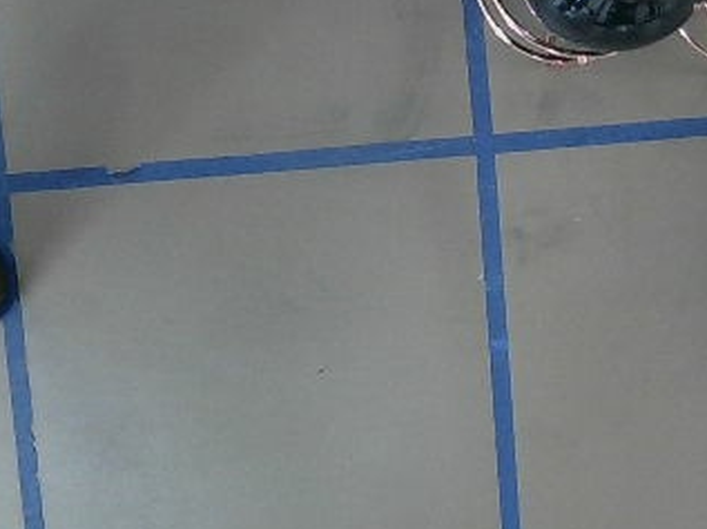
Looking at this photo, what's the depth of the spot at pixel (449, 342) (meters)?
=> approximately 0.54 m
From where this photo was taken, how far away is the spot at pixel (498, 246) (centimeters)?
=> approximately 53 cm
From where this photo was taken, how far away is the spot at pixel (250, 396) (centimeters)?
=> approximately 55 cm
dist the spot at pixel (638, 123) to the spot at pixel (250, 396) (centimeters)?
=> approximately 24 cm
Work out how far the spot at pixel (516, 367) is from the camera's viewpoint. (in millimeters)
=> approximately 540 mm
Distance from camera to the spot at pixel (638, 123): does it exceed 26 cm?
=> yes
